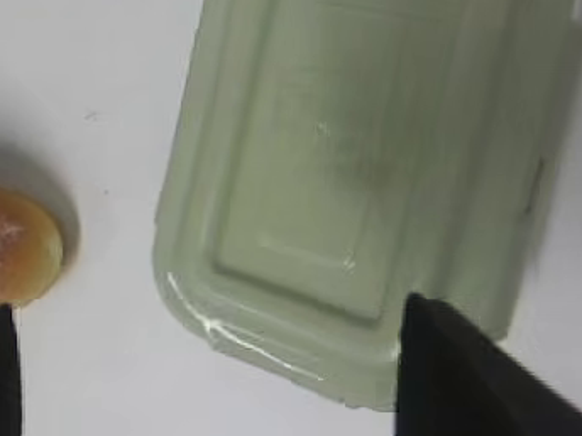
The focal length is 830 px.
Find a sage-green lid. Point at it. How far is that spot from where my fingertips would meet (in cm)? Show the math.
Where the fingertips would meet: pixel (205, 360), depth ~ 12.1 cm
Sage-green lid: pixel (388, 41), depth ~ 21.9 cm
Ahead = object depth - fingertip depth = 21.9 - 12.1 = 9.8 cm
Right of the fingertips ~ 4.7 cm
Down from the fingertips ~ -6.4 cm
Straight-line distance = sqrt(ahead**2 + right**2 + down**2) = sqrt(9.8**2 + 4.7**2 + (-6.4)**2) = 12.6 cm
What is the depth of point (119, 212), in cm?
33.2
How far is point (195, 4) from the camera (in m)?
0.31
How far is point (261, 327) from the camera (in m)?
0.24
